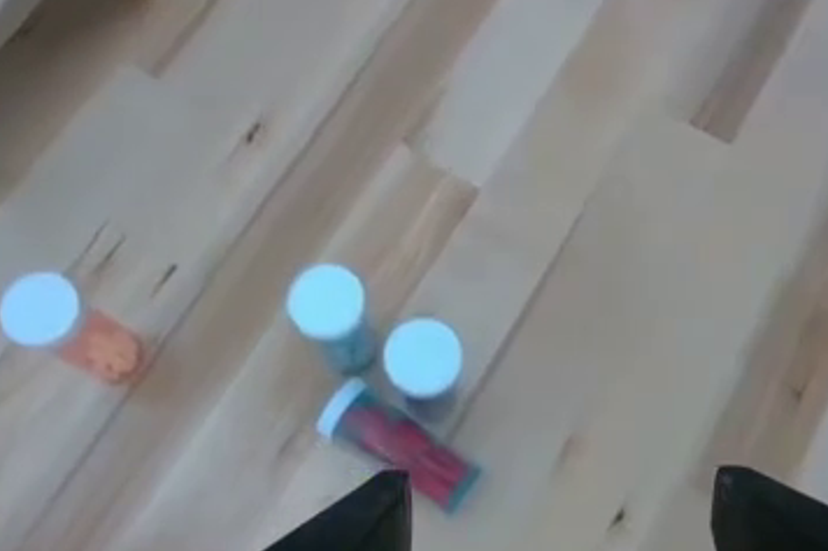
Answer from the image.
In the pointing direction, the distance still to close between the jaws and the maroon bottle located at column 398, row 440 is 17.2 centimetres.
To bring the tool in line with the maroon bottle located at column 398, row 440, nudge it left.
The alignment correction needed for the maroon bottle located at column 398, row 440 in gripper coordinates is 4.8 centimetres to the left and 7.0 centimetres down.
